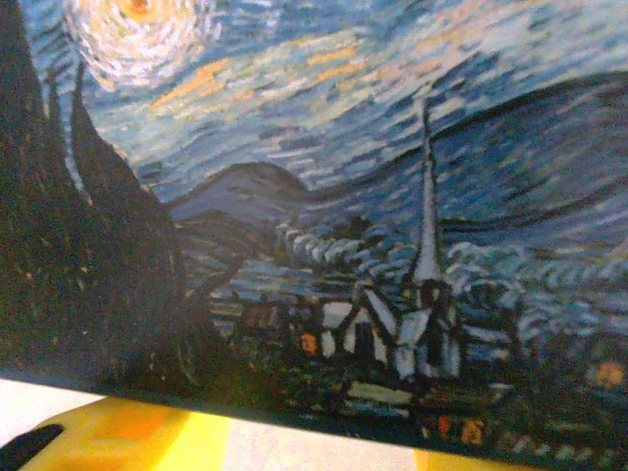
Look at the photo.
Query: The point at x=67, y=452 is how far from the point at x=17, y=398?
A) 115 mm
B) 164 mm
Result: B
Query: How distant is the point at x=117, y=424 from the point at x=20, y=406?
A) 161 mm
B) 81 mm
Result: A
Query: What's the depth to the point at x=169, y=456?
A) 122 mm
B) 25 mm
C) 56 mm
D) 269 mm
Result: C
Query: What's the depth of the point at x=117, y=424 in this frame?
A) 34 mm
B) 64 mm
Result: B
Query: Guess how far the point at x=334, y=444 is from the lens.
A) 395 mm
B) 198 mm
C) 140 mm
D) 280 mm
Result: C
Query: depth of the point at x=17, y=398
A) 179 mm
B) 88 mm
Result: A
